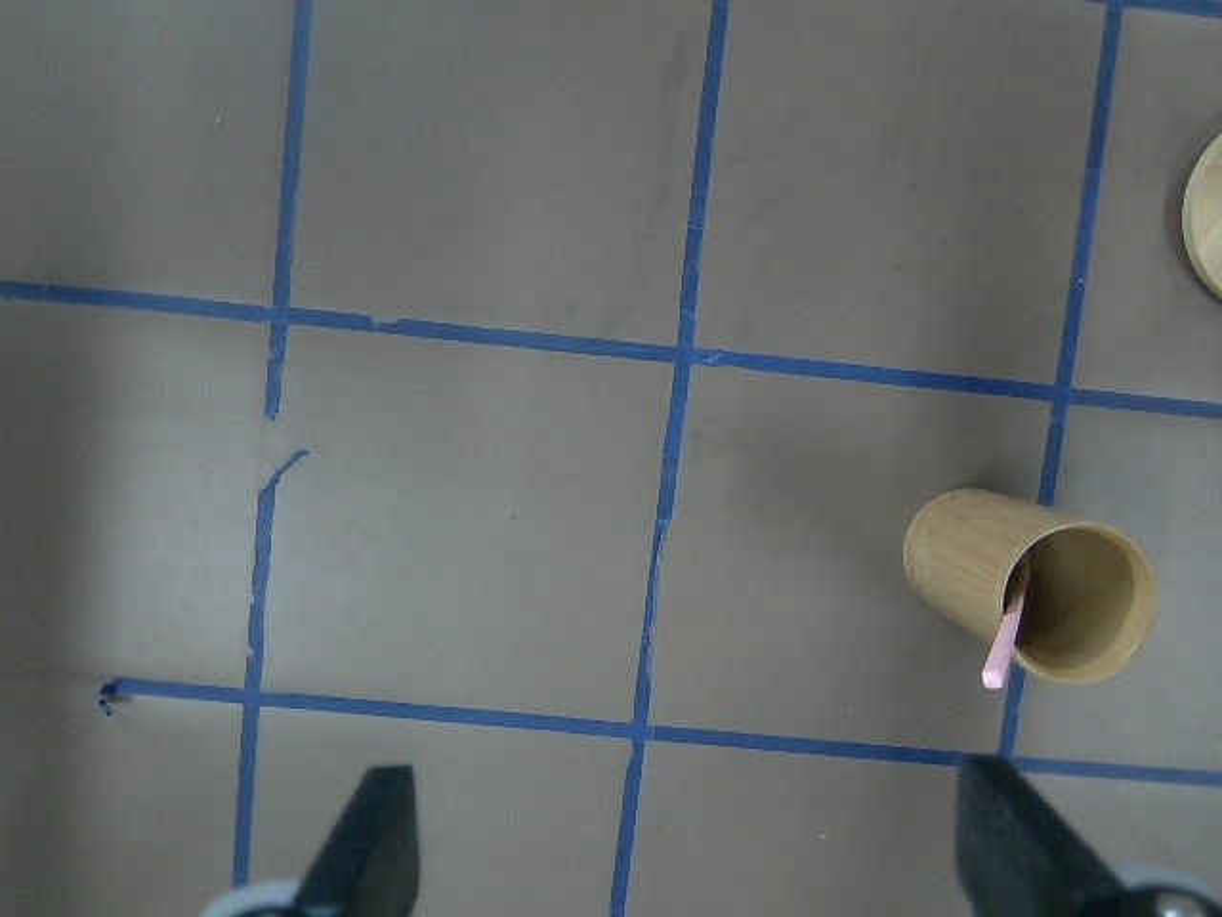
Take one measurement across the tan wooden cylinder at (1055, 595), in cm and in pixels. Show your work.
Actual size ≈ 13.7 cm
Edge pixels: (906, 545), (1147, 626)
Apparent size = √((1147 − 906)² + (626 − 545)²) = 254 px
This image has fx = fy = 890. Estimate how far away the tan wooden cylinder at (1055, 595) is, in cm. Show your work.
Distance = focal length × actual size / apparent size = 890 × 13.7 / 254 = 48.0 cm
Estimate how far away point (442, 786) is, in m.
0.560
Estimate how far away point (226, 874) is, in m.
0.562
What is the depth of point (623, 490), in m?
0.545
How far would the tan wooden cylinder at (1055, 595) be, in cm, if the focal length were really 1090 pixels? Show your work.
Distance = focal length × actual size / apparent size = 1090 × 13.7 / 254 = 58.8 cm
